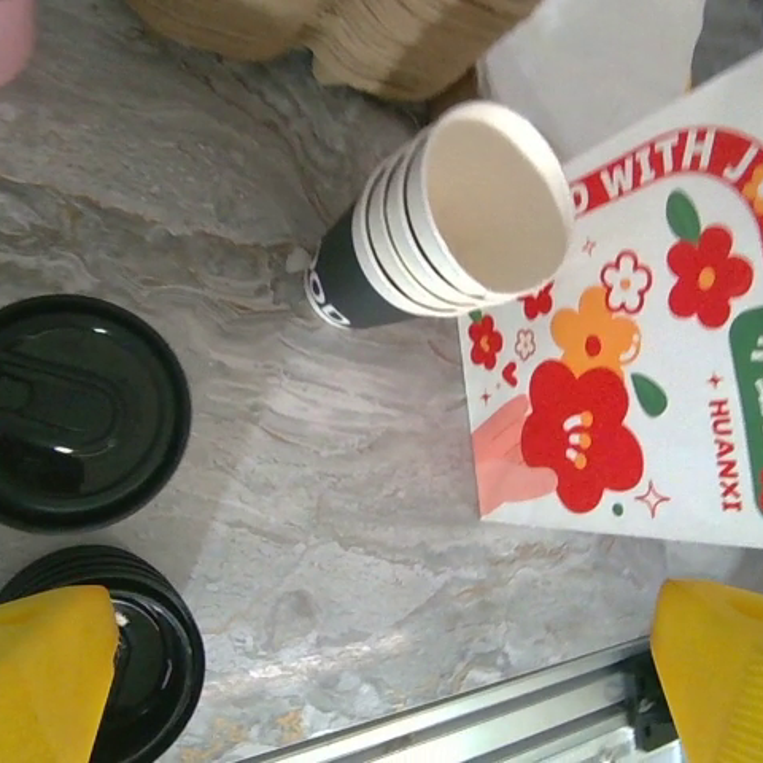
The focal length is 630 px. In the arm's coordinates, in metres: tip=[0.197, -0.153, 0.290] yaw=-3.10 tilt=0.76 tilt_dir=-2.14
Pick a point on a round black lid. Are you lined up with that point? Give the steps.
Round black lid: pixel (62, 404)
Where the gripper would land, going straight down: (133, 517)
Gap right in the picture ≈ -0.042 m
Gap up in the picture ≈ 0.047 m
Picture right, in the arm's axes = (cos(yaw), sin(yaw)) = (cos(-3.10), sin(-3.10)) = (-0.999, -0.042)
Picture up, in the arm's axes = (-sin(yaw), cos(yaw)) = (0.042, -0.999)
Move = gap right * picture right + gap up * picture up = -0.042 * (-0.999, -0.042) + 0.047 * (0.042, -0.999) = (0.044, -0.045) m
Goal = tip + move = (0.197, -0.153) + (0.044, -0.045) = (0.241, -0.198) m
Distance to move = sqrt(0.044^2 + (-0.045)^2) = 0.063 m
Lined up (within 0.02 m)? 0.063 >= 0.02, so no
